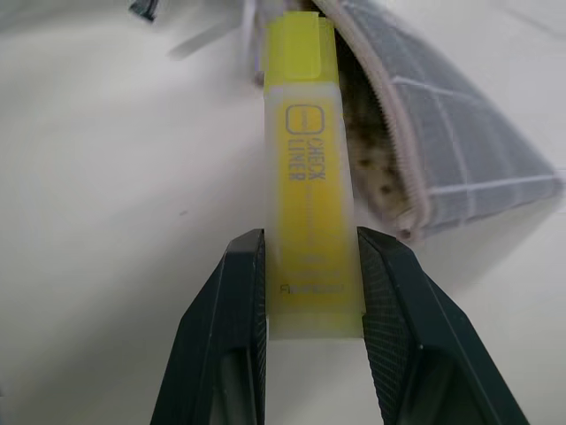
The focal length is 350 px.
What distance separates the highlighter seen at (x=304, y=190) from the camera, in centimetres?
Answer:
Approx. 9.0 cm.
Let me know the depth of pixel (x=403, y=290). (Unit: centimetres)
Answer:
Approx. 6.5 cm.
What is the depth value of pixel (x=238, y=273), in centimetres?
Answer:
Approx. 7.1 cm.
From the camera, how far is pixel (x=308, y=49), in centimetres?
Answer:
Approx. 10.8 cm.
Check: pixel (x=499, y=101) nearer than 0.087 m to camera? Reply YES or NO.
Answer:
NO.
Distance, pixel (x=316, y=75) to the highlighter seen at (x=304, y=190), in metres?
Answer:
Approx. 0.038 m.
